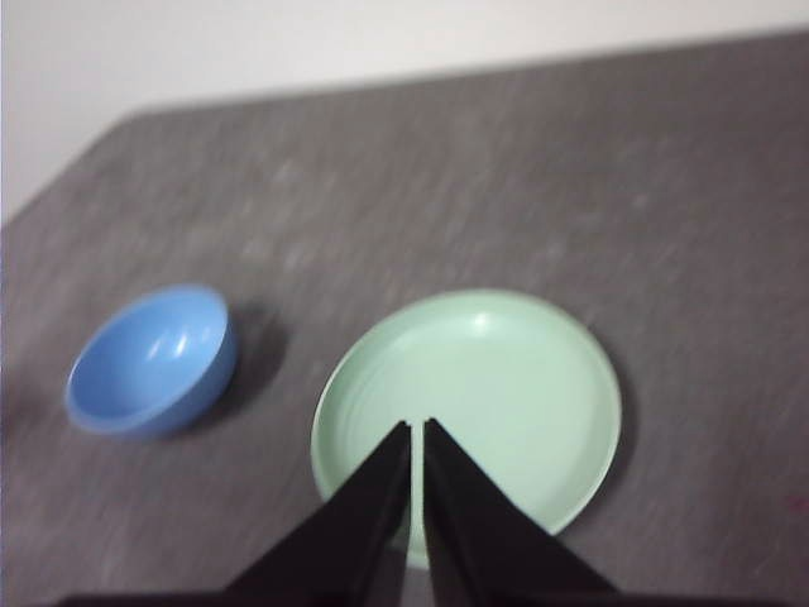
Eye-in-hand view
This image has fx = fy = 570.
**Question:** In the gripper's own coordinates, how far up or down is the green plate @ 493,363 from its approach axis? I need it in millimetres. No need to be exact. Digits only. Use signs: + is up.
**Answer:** -116

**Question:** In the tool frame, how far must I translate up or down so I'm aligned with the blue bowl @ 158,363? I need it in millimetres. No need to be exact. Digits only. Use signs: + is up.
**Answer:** -158

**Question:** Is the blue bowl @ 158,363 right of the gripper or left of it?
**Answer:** left

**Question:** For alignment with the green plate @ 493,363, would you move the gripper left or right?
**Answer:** right

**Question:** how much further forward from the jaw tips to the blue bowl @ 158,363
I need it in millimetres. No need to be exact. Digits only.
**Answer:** 340

